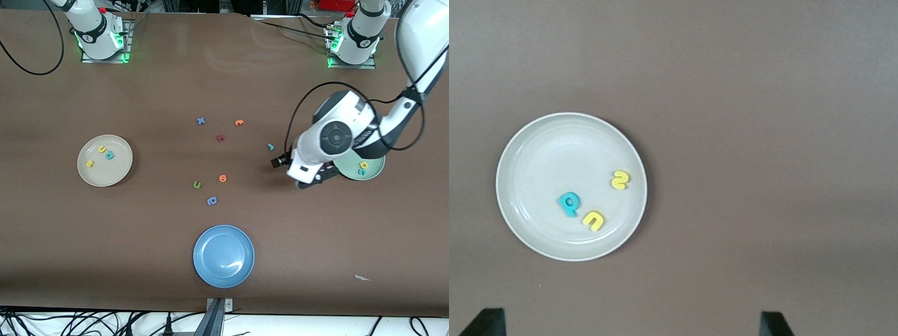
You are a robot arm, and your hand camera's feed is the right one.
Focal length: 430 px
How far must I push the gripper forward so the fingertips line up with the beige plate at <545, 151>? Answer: About 0.417 m.
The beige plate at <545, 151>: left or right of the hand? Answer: Left.
